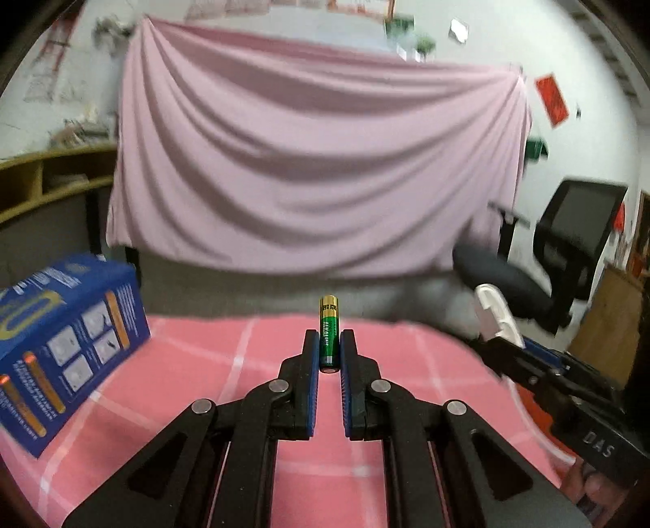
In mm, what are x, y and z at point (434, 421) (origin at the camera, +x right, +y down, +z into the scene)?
(35, 47, 64)

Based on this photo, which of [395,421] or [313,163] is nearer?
[395,421]

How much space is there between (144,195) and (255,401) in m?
1.01

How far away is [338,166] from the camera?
2.777ft

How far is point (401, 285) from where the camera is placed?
3.766 feet

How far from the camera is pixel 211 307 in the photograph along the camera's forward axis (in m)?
1.11

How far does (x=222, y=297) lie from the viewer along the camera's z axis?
1.10 m

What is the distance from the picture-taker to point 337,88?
2.389 ft

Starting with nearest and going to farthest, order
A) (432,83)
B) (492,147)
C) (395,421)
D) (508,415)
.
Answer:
1. (395,421)
2. (508,415)
3. (432,83)
4. (492,147)

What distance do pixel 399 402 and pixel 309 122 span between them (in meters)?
0.93

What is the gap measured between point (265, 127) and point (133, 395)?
0.88 metres

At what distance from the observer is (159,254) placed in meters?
0.85

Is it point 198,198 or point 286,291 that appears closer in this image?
point 198,198

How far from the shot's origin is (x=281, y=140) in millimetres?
781

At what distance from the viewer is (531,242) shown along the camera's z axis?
109.5cm

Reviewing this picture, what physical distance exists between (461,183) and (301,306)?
0.92 m

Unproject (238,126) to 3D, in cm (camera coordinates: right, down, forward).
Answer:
(-31.2, -52.3, 73.1)

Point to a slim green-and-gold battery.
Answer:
[329, 332]
